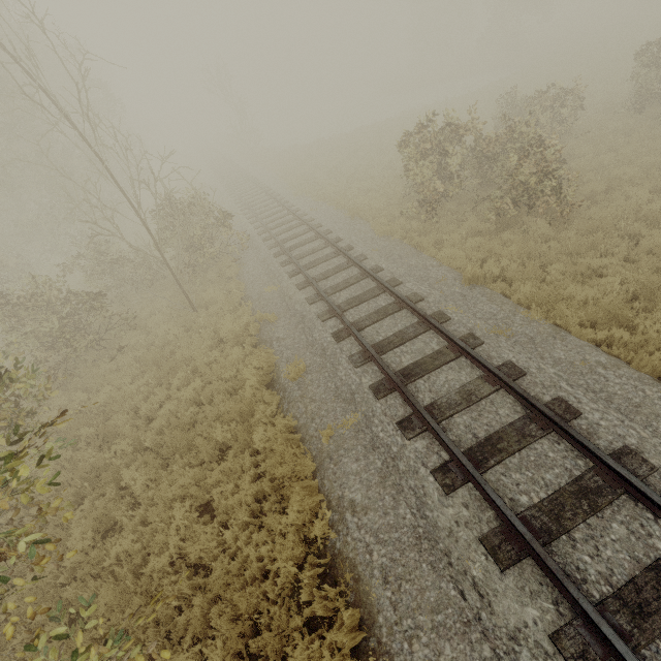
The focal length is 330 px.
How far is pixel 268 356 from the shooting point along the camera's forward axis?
8.61 m

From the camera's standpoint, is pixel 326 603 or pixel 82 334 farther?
pixel 82 334

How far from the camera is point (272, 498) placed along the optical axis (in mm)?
5766

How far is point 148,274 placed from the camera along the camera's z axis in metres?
14.2

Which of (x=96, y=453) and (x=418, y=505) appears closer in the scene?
(x=418, y=505)

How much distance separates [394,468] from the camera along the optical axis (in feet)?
17.8

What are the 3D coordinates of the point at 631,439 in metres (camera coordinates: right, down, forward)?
(4.29, 1.55, 4.71)

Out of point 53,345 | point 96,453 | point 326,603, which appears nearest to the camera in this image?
point 326,603

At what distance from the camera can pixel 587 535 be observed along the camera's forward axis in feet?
13.3

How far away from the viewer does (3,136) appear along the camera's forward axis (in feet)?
46.6

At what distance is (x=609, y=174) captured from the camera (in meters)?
11.5

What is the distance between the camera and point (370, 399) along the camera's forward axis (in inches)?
256

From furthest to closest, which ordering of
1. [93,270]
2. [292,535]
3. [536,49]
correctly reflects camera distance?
[536,49] → [93,270] → [292,535]

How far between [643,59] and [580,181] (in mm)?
7963

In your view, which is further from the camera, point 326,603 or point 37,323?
point 37,323

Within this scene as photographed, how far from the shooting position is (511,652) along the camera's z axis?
11.6 ft

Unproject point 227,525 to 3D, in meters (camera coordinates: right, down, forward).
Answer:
(-1.90, 3.60, 6.11)

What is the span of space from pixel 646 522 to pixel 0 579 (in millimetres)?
6669

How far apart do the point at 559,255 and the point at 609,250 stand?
43.7 inches

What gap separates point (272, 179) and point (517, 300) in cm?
2104

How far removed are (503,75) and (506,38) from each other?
9092 mm
